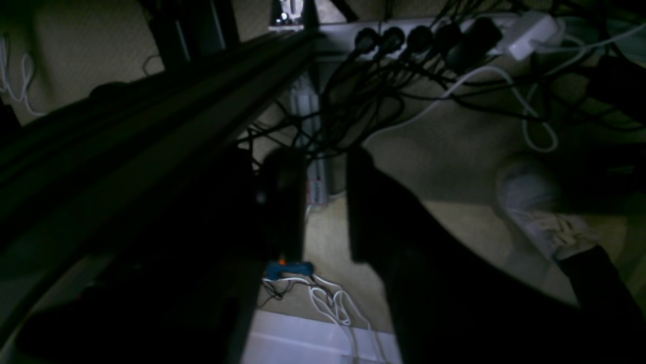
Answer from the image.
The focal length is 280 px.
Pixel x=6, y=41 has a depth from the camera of 35.9 cm.
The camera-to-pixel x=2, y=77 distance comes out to 39.4 cm.
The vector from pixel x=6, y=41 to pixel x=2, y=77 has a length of 6.8 cm.
